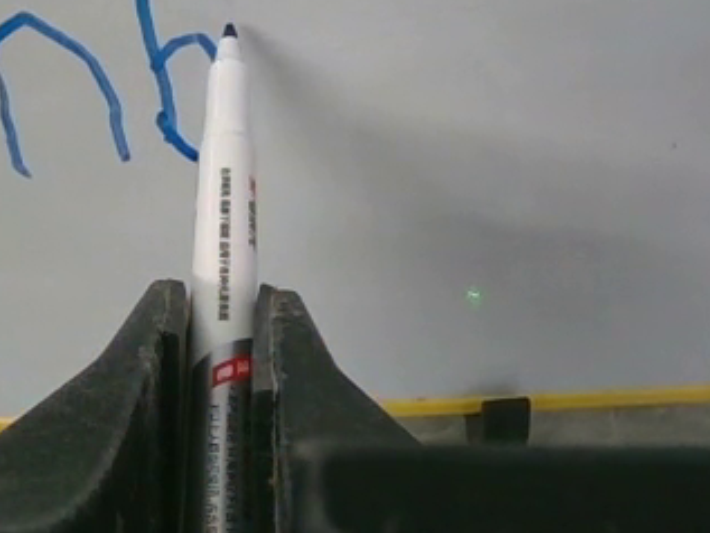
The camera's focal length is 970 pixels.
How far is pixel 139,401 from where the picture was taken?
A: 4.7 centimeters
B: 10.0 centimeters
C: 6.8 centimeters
B: 10.0 centimeters
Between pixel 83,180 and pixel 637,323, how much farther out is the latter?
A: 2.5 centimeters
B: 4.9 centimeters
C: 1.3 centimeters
B: 4.9 centimeters
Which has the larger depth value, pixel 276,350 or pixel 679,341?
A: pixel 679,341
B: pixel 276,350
A: pixel 679,341
